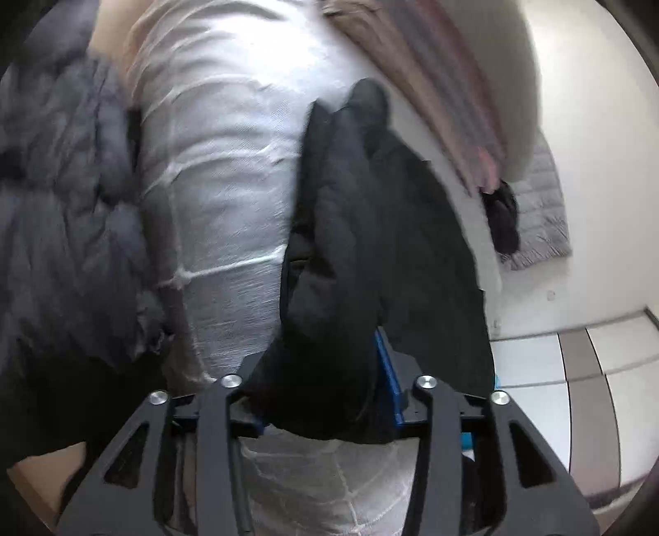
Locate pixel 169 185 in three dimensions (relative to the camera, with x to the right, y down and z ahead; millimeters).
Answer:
(-104, -56, 137)

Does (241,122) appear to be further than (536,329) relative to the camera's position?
No

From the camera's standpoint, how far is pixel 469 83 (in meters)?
0.48

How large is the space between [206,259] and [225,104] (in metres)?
0.11

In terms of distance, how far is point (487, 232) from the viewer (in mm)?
1104

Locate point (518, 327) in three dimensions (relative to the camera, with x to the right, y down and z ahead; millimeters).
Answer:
(1784, 528, 1858)

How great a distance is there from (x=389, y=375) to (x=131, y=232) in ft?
0.46

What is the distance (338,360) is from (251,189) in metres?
0.12

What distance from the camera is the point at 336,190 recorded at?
0.443ft

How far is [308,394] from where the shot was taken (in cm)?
9.3

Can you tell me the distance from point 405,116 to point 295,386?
57.3 cm

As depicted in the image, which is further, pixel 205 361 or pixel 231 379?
pixel 205 361

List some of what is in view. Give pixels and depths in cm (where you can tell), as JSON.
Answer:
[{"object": "black garment", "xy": [370, 230]}, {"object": "white quilted mattress", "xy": [222, 173], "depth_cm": 14.3}, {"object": "grey rug", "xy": [540, 202], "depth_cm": 140.9}, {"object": "dark grey puffy jacket", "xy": [61, 198]}]

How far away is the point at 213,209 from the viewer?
14.1cm

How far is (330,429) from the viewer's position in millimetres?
99

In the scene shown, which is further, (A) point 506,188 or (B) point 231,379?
(A) point 506,188

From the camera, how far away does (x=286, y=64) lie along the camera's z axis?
19.2 centimetres

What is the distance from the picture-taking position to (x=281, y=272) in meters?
0.15
